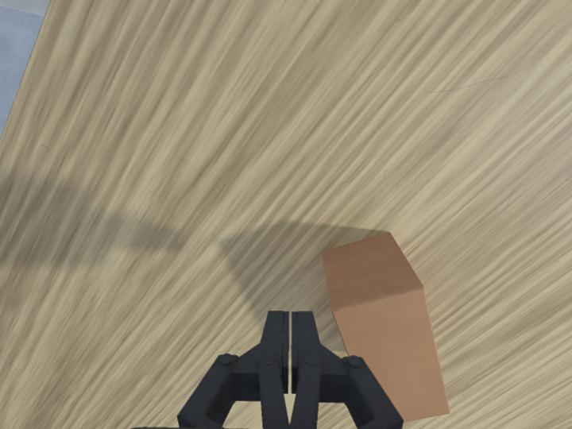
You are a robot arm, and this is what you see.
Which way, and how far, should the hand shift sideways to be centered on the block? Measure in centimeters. right 4.7 cm
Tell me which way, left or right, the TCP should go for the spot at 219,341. left
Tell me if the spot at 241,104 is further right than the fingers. no
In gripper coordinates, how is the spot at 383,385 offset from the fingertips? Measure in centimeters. right 5.1 cm; down 5.0 cm; forward 0.8 cm
